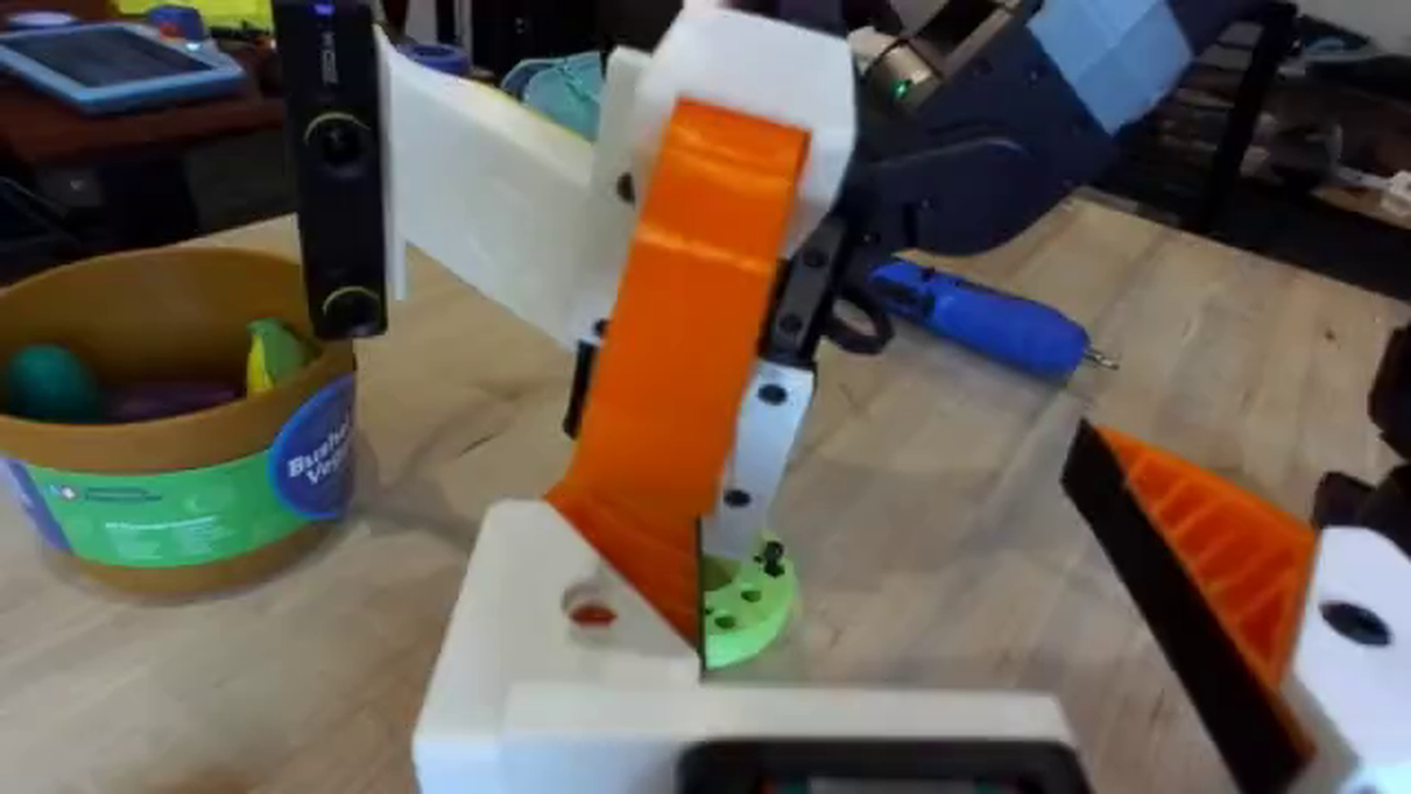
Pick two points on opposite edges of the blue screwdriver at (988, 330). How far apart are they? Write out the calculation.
True size ~ 4.2 cm
Edge pixels: (980, 354), (1003, 294)
Size in pixels = sqrt((1003 - 980)**2 + (354 - 294)**2) = 64 px
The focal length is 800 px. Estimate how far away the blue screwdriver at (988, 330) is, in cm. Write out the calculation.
Depth = focal length * true size / size in pixels = 800 * 4.2 / 64 = 52.5 cm
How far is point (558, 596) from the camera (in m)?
0.107
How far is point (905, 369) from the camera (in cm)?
53.5
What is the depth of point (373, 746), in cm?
28.7
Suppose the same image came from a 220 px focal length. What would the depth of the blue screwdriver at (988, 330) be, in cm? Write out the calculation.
Depth = focal length * true size / size in pixels = 220 * 4.2 / 64 = 14.4 cm
